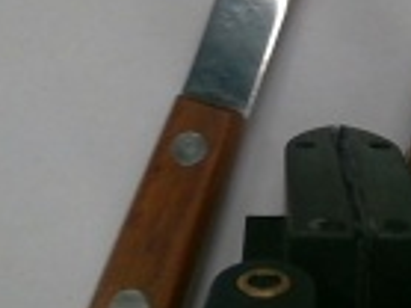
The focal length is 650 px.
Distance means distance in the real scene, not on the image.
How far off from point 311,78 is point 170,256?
0.04 m

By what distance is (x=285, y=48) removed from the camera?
0.12m

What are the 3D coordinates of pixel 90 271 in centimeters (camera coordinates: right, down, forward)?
(-1.9, 2.0, 11.2)

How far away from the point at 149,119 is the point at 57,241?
0.03 m

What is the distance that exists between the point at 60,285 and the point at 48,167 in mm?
22

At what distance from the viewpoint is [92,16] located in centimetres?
12.9

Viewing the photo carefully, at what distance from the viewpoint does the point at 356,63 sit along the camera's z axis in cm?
11.9

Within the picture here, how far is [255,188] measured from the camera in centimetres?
11.4

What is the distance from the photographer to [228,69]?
0.384 feet

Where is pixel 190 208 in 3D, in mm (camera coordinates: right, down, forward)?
(-2, 9, 104)

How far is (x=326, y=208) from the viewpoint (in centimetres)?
7.6

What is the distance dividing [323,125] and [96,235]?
4.4cm

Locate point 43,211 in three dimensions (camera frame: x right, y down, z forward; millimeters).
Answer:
(-28, 10, 117)

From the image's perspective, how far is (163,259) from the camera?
0.10 m

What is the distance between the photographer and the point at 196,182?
105mm

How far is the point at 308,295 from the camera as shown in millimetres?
65

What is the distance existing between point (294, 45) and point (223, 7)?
16mm
